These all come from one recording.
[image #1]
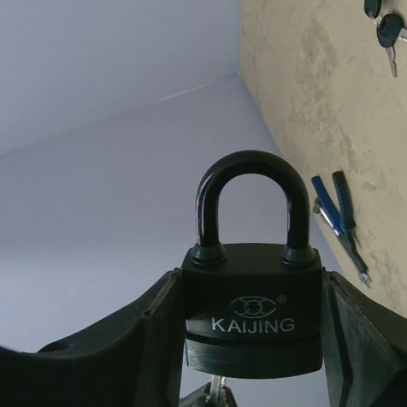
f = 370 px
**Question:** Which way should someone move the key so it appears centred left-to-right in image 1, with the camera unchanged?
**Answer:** Left.

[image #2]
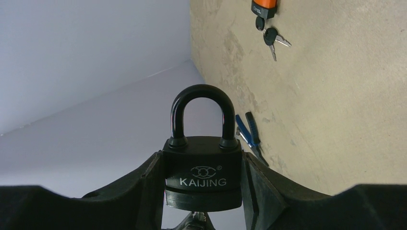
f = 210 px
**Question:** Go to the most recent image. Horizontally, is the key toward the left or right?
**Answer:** Right.

